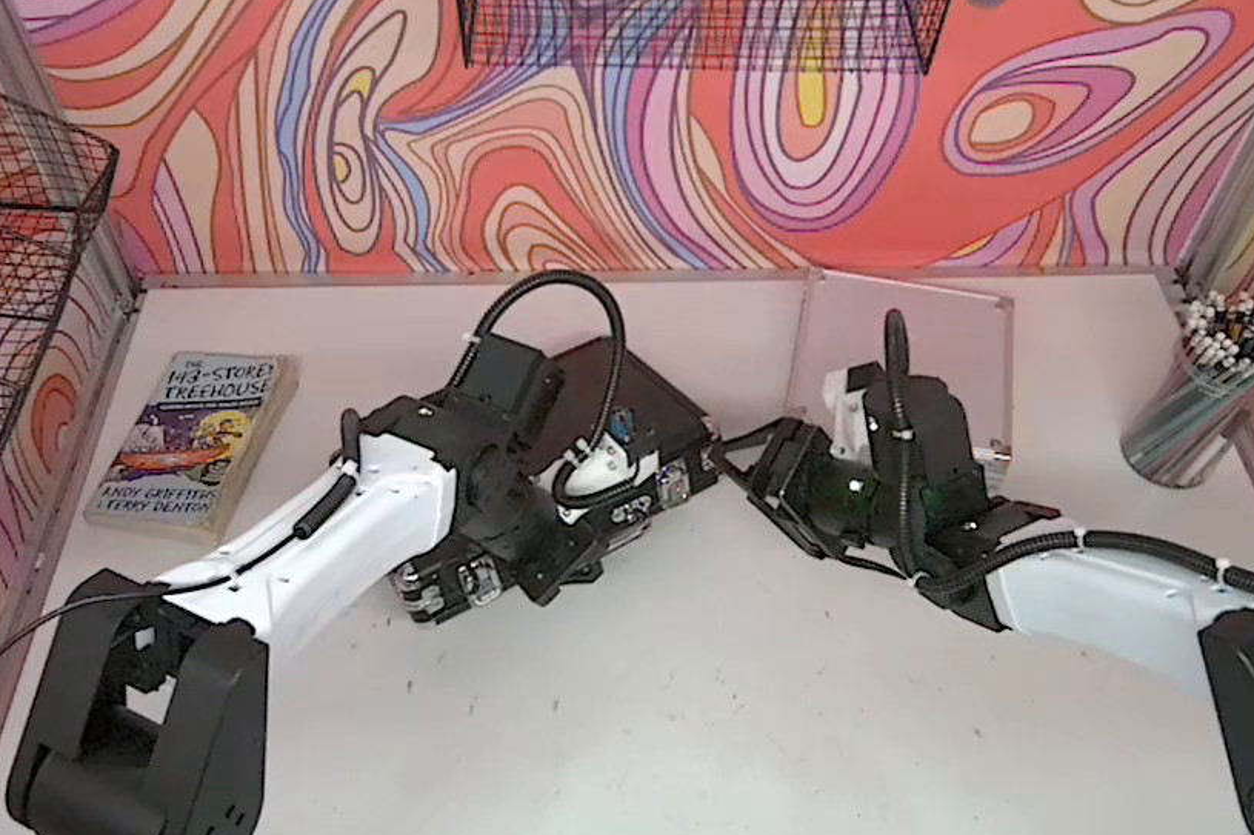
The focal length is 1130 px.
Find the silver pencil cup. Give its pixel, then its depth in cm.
(1231, 348), 92.6 cm
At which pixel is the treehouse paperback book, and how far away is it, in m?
(200, 437), 1.054 m
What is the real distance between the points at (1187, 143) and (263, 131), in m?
0.930
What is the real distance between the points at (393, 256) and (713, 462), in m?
0.517
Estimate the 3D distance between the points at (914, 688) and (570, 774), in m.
0.291
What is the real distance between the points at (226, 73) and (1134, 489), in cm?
94.1
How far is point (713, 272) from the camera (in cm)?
125.5
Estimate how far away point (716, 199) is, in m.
1.193
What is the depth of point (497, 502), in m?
0.680
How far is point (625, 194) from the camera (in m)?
1.189
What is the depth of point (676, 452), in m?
0.950
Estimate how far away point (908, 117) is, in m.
1.120
